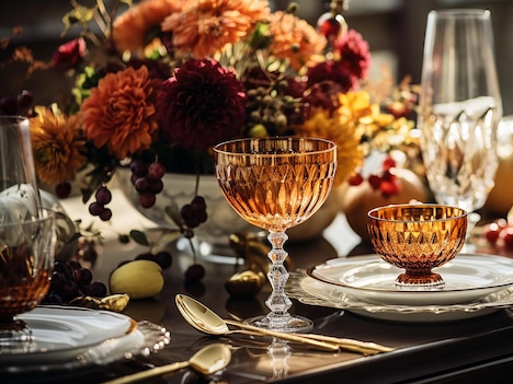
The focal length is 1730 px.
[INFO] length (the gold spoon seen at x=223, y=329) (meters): 0.195
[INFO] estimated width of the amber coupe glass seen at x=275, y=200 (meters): 0.087
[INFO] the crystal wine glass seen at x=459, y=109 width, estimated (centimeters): 8.9
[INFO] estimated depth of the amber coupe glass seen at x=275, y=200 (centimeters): 155.7
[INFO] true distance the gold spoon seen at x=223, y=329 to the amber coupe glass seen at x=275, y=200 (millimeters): 125
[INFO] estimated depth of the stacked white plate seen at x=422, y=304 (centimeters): 157.2
